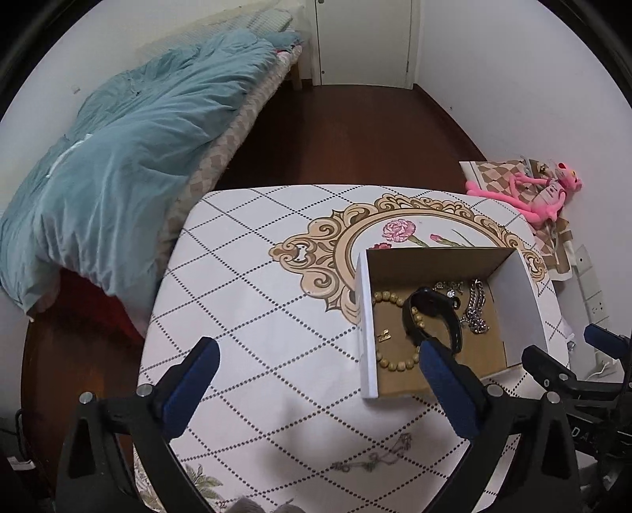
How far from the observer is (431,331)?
0.738 ft

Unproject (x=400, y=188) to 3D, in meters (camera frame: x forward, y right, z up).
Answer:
(0.335, 0.124, 0.119)

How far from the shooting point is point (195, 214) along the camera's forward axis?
333 mm

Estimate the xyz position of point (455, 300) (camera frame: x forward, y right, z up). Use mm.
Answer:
(239, 154, -35)

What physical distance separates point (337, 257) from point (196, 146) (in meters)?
0.331

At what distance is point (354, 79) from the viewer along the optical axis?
1682 mm

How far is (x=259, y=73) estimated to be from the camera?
594mm

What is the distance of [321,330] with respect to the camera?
0.238 m

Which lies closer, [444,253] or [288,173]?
[444,253]

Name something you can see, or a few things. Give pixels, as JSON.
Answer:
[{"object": "thin pale chain", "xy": [375, 458]}]

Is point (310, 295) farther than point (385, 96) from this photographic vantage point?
No

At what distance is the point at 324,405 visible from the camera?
0.199m

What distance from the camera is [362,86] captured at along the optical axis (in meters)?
1.739

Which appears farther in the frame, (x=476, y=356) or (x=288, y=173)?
(x=288, y=173)

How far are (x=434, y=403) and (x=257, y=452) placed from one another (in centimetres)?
17.6

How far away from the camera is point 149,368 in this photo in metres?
0.217

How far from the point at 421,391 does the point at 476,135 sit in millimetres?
1452

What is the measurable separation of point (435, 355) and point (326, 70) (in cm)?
234.6
